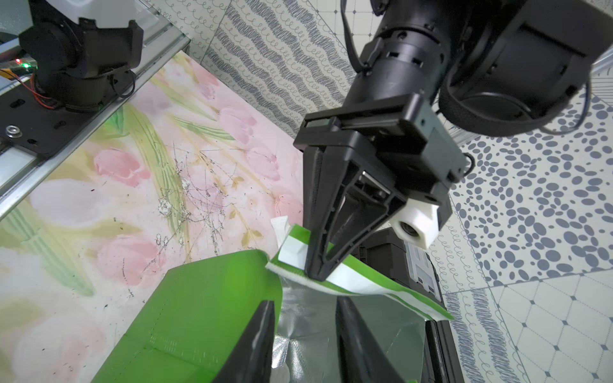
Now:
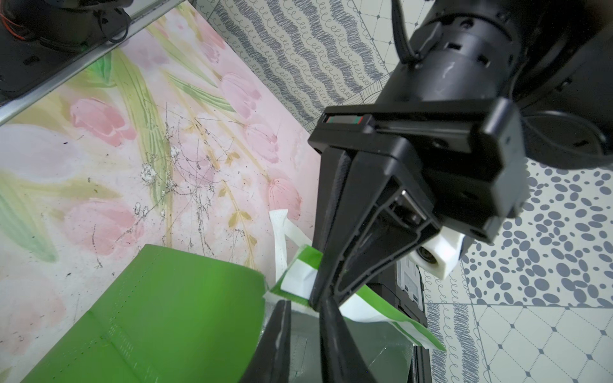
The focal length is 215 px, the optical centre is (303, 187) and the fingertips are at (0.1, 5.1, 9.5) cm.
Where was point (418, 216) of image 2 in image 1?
[383, 192]
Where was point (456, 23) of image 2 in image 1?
[394, 35]
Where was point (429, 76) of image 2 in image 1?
[377, 80]
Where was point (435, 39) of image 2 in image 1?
[378, 50]
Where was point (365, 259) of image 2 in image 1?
[348, 233]
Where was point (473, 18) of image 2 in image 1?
[406, 31]
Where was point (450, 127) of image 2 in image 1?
[388, 118]
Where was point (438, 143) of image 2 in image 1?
[383, 131]
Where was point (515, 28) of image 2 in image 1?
[441, 33]
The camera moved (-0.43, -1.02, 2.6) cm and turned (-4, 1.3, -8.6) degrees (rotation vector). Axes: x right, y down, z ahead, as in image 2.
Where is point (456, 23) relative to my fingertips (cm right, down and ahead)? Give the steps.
In image 1: (394, 35)
Lens distortion: small
Corrected for the turn = (394, 35) rotated by (4, -1.3, 8.6) degrees = (416, 29)
Disparity in x = 416 − 456 = -40 px
Pixels from centre = 416 − 303 = 113 px
Depth = (focal length × move right − pixels from centre × move ahead) / disparity = (215 × (-0.43) − 113 × 2.6) / (-40) = (-92.45 − 293.8) / (-40) = -386.25 / (-40) = 9.7 cm
Right of the camera ≈ 6.9 cm
Down from the camera ≈ -6.9 cm
From the fingertips = (right, down, depth) − fingertips = (6.9, -6.9, 9.7) − (0.1, 5.1, 9.5) = (6.8, -12.0, 0.2) cm
Between the fingers? no
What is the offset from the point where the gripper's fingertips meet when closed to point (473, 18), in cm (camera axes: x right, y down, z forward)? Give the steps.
In image 1: (406, 31)
Lens distortion: small
Corrected for the turn = (406, 31) rotated by (4, -1.3, 8.6) degrees = (429, 27)
Disparity in x = 429 − 473 = -44 px
Pixels from centre = 429 − 303 = 126 px
Depth = (focal length × move right − pixels from centre × move ahead) / disparity = (215 × (-0.43) − 126 × 2.6) / (-44) = (-92.45 − 327.6) / (-44) = -420.05 / (-44) = 9.5 cm
Right of the camera ≈ 7.6 cm
Down from the camera ≈ -7.0 cm
From the fingertips = (right, down, depth) − fingertips = (7.6, -7.0, 9.5) − (0.1, 5.1, 9.5) = (7.5, -12.1, 0.0) cm
Between the fingers? no
